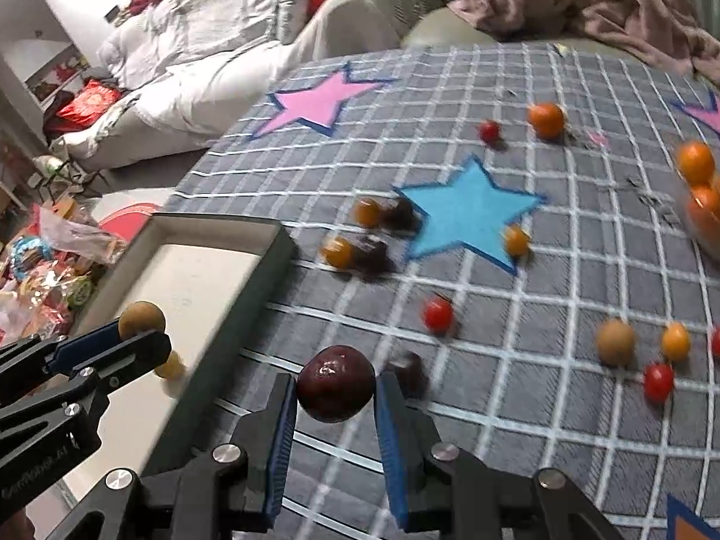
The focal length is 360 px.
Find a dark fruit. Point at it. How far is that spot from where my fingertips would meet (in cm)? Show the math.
Where the fingertips would meet: at (336, 395), depth ≈ 12.9 cm
Dark fruit: at (337, 382), depth ≈ 11.9 cm
Ahead = object depth - fingertip depth = 11.9 - 12.9 = -1.0 cm
Right of the fingertips ≈ 0.0 cm
Down from the fingertips ≈ -0.7 cm
Total distance = √(ahead² + right² + down²) = √((-1.0)² + 0.0² + (-0.7)²) = 1.2 cm
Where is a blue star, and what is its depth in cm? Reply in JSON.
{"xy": [467, 212], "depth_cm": 27.1}
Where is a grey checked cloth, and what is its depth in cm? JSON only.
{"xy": [519, 390], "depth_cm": 18.6}
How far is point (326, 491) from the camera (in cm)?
19.2
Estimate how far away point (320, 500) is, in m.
0.190
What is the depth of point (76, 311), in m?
0.626
